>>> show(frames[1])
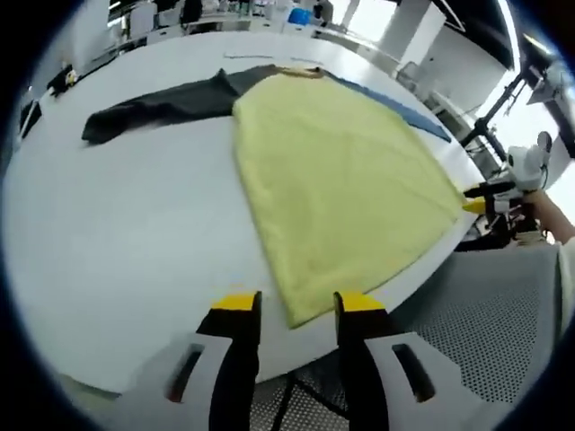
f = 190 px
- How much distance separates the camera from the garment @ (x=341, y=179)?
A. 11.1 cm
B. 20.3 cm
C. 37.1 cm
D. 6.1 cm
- B. 20.3 cm
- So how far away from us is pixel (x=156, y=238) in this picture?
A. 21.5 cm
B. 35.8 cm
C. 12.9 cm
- C. 12.9 cm
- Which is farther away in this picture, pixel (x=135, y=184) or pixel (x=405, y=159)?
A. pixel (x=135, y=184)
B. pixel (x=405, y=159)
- B. pixel (x=405, y=159)
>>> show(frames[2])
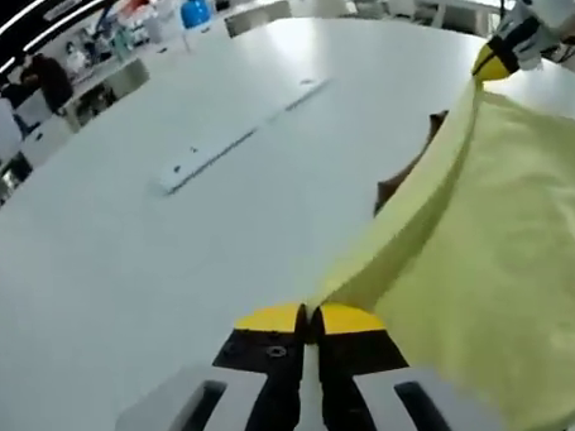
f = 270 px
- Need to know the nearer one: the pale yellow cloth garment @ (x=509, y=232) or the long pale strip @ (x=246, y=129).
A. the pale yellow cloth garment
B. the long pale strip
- A. the pale yellow cloth garment
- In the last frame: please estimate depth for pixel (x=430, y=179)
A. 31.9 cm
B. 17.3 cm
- B. 17.3 cm
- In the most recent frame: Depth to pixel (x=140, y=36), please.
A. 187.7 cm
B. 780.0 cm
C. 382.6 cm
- C. 382.6 cm
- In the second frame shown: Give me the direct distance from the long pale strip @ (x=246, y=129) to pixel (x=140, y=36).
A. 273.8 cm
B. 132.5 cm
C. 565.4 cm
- C. 565.4 cm
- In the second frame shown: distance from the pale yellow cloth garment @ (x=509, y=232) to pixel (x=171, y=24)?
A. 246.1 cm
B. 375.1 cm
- A. 246.1 cm
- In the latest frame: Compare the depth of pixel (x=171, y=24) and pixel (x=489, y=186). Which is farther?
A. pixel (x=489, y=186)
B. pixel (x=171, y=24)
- B. pixel (x=171, y=24)
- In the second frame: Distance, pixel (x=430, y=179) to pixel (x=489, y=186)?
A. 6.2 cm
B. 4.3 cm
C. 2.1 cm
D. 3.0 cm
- A. 6.2 cm
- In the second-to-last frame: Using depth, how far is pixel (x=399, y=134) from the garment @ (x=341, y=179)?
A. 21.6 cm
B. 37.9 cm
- A. 21.6 cm
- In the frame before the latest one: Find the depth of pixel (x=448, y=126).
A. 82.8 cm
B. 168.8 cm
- B. 168.8 cm
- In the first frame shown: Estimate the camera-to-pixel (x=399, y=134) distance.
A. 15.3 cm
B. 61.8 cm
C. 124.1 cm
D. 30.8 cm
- D. 30.8 cm
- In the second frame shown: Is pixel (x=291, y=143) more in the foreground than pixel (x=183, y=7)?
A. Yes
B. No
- A. Yes
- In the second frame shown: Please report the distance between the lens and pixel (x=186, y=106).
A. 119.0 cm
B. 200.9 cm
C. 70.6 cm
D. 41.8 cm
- D. 41.8 cm
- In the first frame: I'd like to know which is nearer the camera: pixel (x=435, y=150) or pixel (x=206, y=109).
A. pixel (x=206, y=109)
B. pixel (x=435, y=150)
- A. pixel (x=206, y=109)
